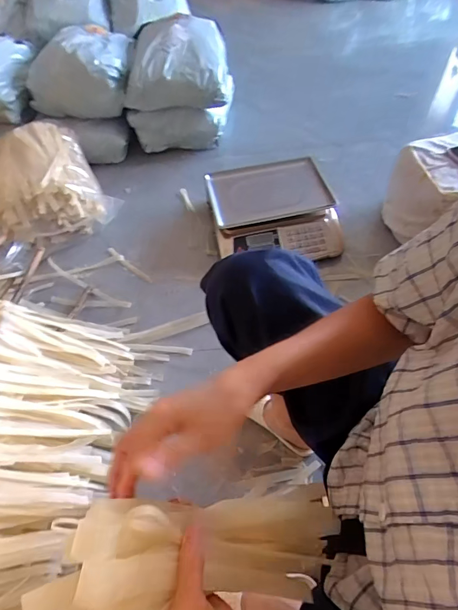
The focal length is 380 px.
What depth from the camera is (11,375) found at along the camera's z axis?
0.747 meters

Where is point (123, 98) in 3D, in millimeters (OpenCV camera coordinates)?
(-359, -702, 1299)

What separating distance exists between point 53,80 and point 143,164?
39.1 centimetres

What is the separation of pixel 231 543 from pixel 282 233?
822mm

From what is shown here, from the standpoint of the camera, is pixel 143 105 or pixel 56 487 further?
pixel 143 105

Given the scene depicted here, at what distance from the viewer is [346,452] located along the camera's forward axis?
44.0 centimetres

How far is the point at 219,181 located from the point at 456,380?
3.134ft

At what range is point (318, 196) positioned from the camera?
104.8 cm

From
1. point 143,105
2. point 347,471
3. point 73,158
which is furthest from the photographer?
point 143,105

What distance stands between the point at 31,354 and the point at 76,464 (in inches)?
9.70

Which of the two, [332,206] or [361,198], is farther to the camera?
[361,198]

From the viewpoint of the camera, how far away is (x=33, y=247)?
1.139m

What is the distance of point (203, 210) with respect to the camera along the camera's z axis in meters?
1.223

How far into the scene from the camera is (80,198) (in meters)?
1.083

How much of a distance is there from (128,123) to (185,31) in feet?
1.181

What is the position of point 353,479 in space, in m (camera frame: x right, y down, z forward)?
(0.136, 0.190, 0.418)

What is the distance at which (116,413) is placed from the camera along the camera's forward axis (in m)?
0.795

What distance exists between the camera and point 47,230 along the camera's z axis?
43.45 inches

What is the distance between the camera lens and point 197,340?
3.054 ft

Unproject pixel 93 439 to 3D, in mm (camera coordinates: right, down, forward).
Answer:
(-268, 266, 757)

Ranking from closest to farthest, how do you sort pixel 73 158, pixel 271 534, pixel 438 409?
1. pixel 438 409
2. pixel 271 534
3. pixel 73 158

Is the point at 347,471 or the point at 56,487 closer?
the point at 347,471

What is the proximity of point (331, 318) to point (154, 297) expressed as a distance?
26.79 inches
